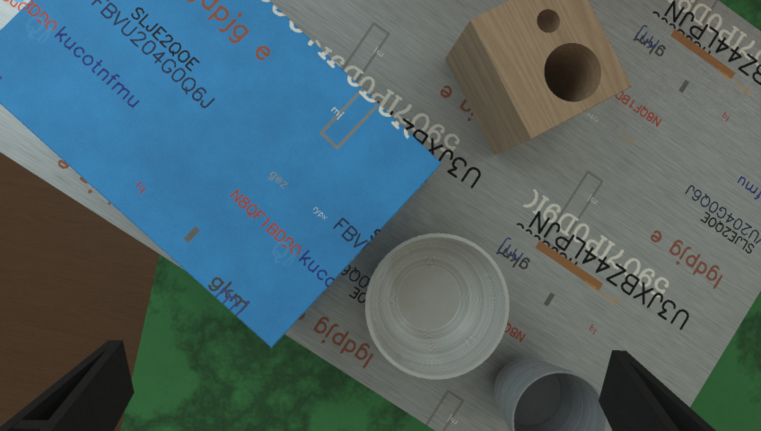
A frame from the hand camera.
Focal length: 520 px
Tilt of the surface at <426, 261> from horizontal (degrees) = 32
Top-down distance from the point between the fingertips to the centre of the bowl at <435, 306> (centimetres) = 7
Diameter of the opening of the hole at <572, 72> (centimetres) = 4
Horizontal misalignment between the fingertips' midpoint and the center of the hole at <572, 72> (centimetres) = 18
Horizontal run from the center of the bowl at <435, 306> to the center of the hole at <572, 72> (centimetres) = 17
